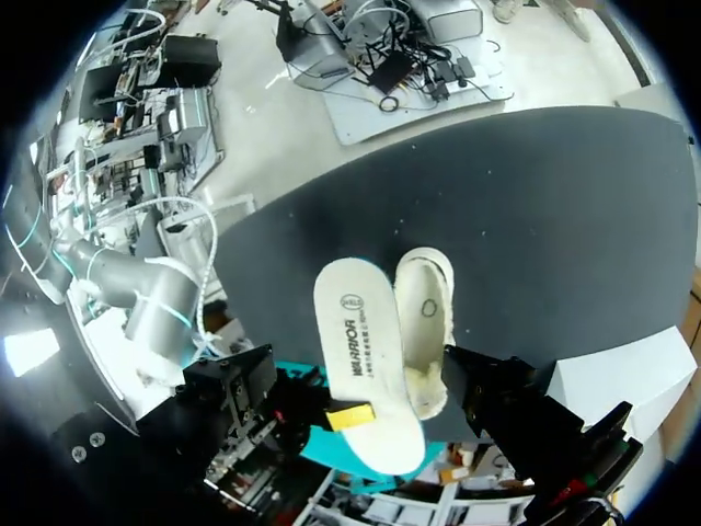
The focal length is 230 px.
Q1. Need depth of the shoe at [425, 317] from the camera. (in m) Round it.
A1. About 0.33 m

Q2. Please report the distance between the lens and the insole at [357, 352]. (in m) Round it.
A2. About 0.17 m

Q3. Say the depth of pixel [282, 363]. (in m) Round it.
A3. About 0.59 m

Q4. Estimate the distance from the camera to pixel [264, 133]. (in m) Round it.
A4. About 1.15 m

Q5. From this vantage point, how far off is pixel [277, 160]? (in m) Round it.
A5. About 1.19 m

Q6. For this image, determine the depth of pixel [471, 316]. (in m) Round it.
A6. About 0.31 m

Q7. camera to pixel [474, 224] distance pls
(in m) Round it.
A7. About 0.26 m

